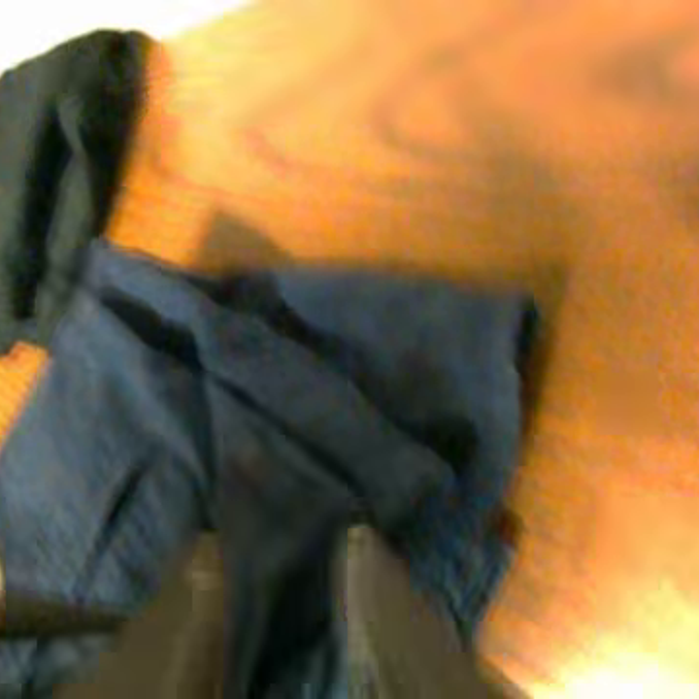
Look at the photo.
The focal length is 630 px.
Prompt: In a straight line, how far is the trousers at pixel (286, 406) from the fingertips?
[A] 0.139 meters
[B] 0.073 meters
[C] 0.265 meters
Response: [A]

